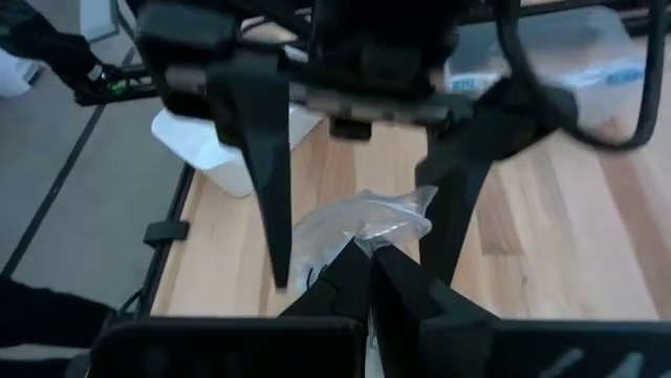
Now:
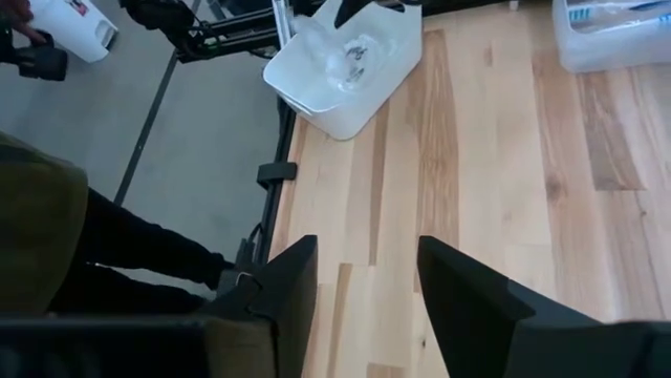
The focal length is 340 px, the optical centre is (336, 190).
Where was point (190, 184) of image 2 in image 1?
[109, 232]
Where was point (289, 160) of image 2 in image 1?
[182, 218]
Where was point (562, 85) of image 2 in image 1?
hidden
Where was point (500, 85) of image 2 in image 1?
[398, 146]
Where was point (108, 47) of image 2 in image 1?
[31, 83]
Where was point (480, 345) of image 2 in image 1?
on the gripper
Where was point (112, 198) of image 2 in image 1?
[11, 249]
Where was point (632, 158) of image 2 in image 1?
[514, 222]
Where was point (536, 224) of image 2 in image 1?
hidden
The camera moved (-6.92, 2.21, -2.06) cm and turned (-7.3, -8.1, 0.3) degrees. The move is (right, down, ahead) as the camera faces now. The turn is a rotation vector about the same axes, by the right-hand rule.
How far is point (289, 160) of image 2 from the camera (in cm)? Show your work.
In image 1: (182, 218)
Lens distortion: small
Without the rotation = (182, 218) rotated by (7.3, 8.1, -0.3) degrees = (237, 175)
Shift in x = 237 - 289 = -52 px
Pixels from centre = 237 - 336 = -99 px
Depth = (focal length * move right - pixels from centre * move ahead) / shift = (340 * (-6.92) - (-99) * (-2.06)) / (-52) = (-2352.8 - 203.94) / (-52) = -2556.74 / (-52) = 49.2 cm
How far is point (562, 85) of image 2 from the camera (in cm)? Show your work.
In image 1: hidden, so can't triangulate
Depth by eye ≈ 39.8 cm
